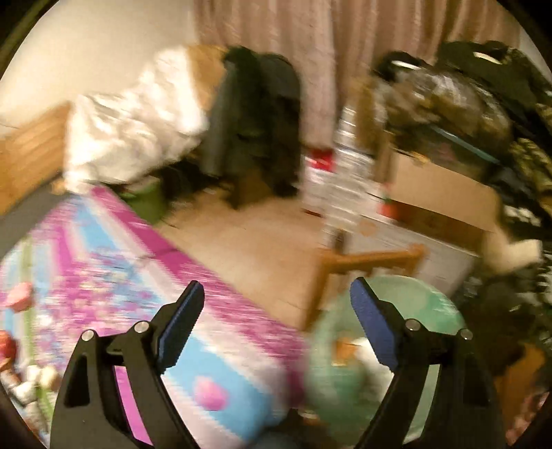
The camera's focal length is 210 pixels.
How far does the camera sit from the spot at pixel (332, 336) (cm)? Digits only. 23.8
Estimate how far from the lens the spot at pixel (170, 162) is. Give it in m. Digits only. 1.182
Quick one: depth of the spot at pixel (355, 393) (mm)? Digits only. 177
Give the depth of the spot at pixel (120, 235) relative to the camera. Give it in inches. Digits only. 15.8
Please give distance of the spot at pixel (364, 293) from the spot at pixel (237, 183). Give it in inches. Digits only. 53.2
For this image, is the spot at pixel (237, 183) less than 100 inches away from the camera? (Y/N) Y
